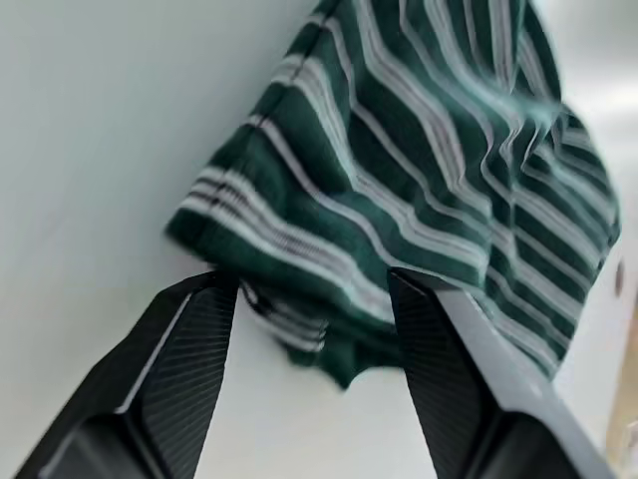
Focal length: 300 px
Do you think pixel (279, 103) or pixel (294, 360) is closer to the camera? Answer: pixel (279, 103)
Report the depth value at pixel (355, 121). (in m) Answer: 0.119
Which sits in front relative to the camera, pixel (349, 281) or pixel (448, 113)? Answer: pixel (349, 281)
Find the depth of pixel (195, 200). (in m) Answer: 0.085
how far away is pixel (282, 75) from the camera in this shot
(in m) Answer: 0.092
